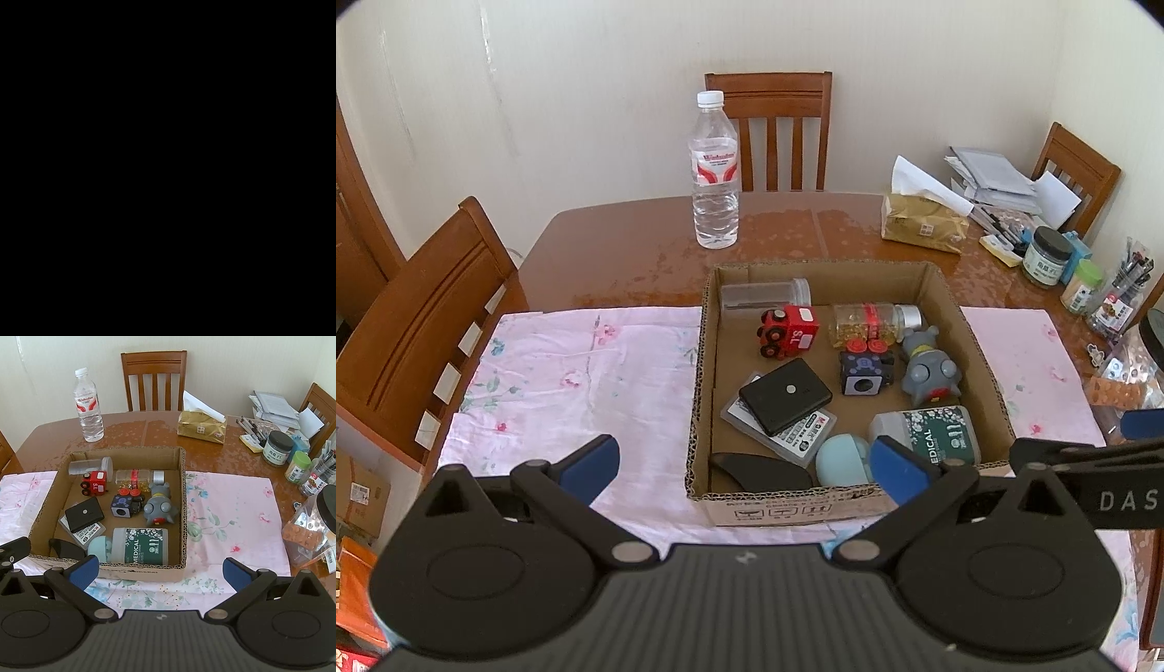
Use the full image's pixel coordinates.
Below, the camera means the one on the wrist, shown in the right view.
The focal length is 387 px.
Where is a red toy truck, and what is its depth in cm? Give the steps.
Location: (789, 331)
Edge pixels: (759, 338), (817, 324)
Apparent size = sqrt((817 - 759)**2 + (338 - 324)**2) = 60 px
Real size ~ 5.6 cm
Depth = focal length * real size / apparent size = 387 * 5.6 / 60 = 36.1 cm
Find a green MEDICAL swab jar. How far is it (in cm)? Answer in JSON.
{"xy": [931, 437], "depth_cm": 27.3}
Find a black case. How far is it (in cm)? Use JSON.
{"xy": [784, 396], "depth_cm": 32.4}
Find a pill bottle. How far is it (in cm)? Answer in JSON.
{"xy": [874, 323], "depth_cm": 35.7}
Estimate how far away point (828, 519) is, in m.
0.280
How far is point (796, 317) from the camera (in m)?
0.353
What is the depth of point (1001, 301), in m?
0.454
